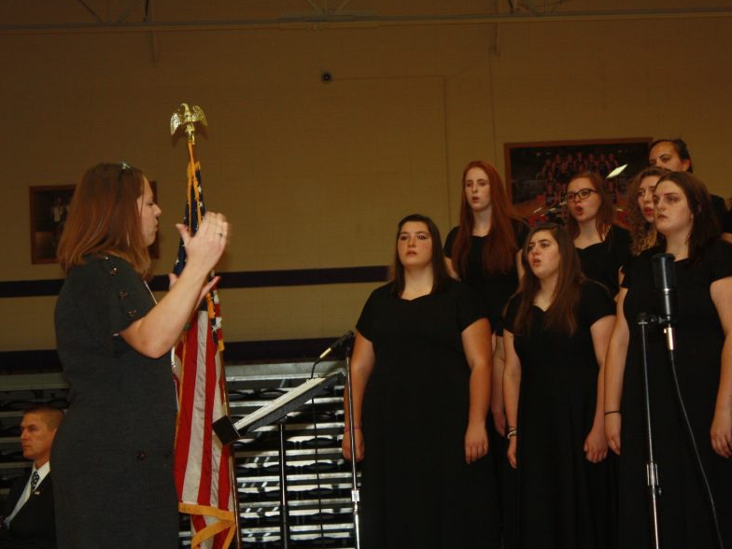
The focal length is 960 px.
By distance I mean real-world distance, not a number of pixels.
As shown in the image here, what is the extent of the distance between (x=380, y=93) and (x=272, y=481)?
13.8ft

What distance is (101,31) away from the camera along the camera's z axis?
8.34 metres

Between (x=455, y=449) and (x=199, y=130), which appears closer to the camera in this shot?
(x=455, y=449)

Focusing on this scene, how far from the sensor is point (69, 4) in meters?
9.34

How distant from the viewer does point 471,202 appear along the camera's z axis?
4831mm

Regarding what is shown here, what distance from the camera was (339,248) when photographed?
9326 millimetres

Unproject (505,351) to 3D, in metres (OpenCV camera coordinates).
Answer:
(0.64, 0.35, 4.39)

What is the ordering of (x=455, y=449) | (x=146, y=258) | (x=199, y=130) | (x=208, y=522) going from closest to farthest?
(x=146, y=258)
(x=208, y=522)
(x=455, y=449)
(x=199, y=130)

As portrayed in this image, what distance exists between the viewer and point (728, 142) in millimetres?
9408

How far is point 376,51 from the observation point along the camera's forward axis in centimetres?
945

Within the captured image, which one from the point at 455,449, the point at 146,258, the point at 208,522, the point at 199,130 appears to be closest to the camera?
the point at 146,258

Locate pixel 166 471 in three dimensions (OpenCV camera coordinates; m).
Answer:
(-0.48, 0.48, 2.33)

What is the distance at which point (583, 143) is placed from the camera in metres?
9.29

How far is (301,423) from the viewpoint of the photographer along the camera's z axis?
738 centimetres

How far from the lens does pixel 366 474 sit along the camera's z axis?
4381 millimetres

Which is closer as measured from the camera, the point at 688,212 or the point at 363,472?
the point at 688,212

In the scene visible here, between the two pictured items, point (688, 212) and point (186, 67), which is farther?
point (186, 67)

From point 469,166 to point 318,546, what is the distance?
3.17m

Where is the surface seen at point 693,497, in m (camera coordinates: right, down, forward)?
(1.21, 0.82, 3.51)

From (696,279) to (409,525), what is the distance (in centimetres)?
164

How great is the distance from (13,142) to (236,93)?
2.21 meters

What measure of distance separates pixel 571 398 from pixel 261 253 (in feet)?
18.2

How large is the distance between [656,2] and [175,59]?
4.79 metres
